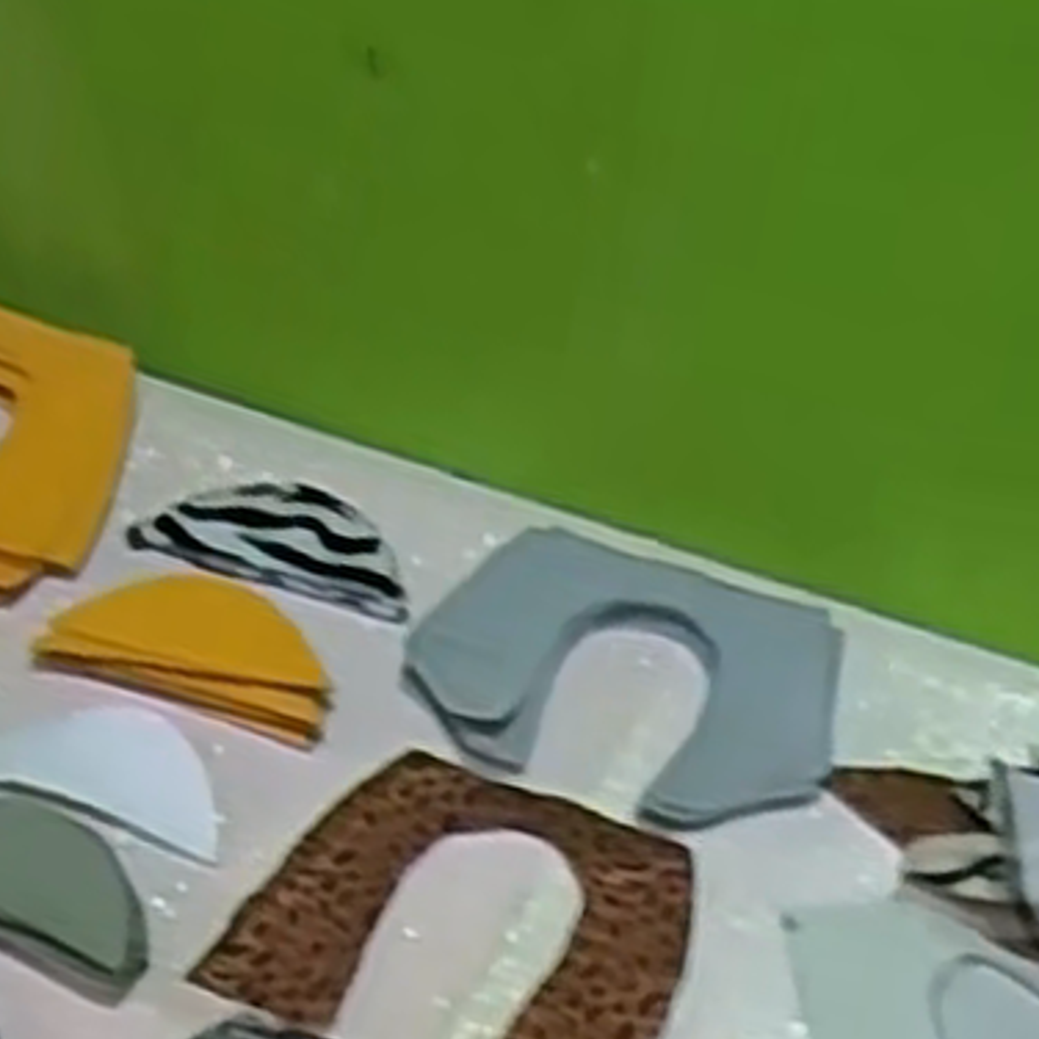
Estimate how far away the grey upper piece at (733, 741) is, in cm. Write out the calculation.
Edges: (413, 625), (833, 755)
Real size ≈ 16.2 cm
Size in pixels = √((833 - 413)² + (755 - 625)²) = 440 px
Focal length ≈ 2030 px
Depth = focal length × real size / size in pixels = 2030 × 16.2 / 440 = 74.7 cm
